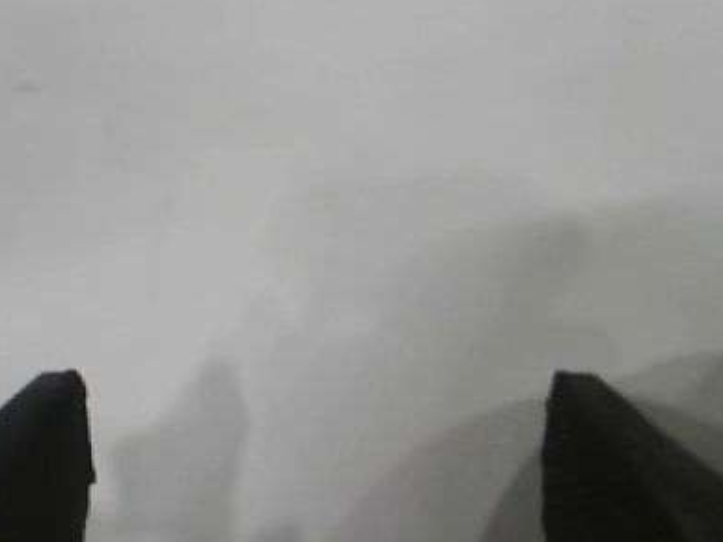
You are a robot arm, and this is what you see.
Say which is more distant from the camera: the spot at pixel (681, 386) or the spot at pixel (410, 539). Tell me briefly.

The farther one is the spot at pixel (681, 386).

is the camera less than 200 mm away from the spot at pixel (265, 164)
Yes or no?

No

Report the depth value at the spot at pixel (136, 73). (in millimeters) Tell me briefly.

268 mm from the camera.

What's the z-distance of the spot at pixel (282, 492) from the camera in millimeters? Tell me briefly.

About 260 mm from the camera.

I need the depth offset of the spot at pixel (682, 127) relative to the spot at pixel (299, 263), please. (in millimeters) Tell me briefly.

About 66 mm.

